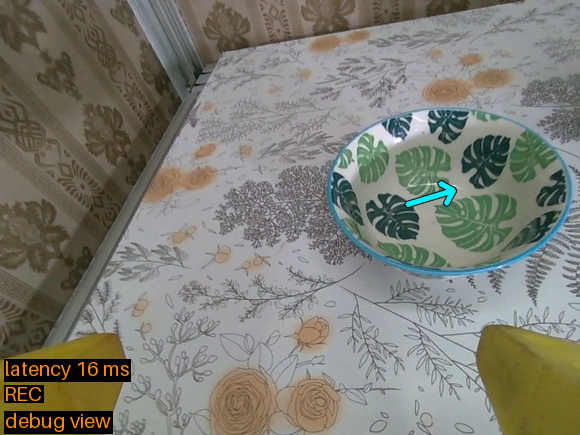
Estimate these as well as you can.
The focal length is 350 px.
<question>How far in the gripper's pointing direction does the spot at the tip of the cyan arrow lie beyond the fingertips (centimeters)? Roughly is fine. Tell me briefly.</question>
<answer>Still 15 cm.</answer>
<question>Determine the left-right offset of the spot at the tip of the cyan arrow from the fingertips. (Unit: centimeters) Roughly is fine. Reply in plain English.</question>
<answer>11 cm to the right to line up with the spot at the tip of the cyan arrow.</answer>
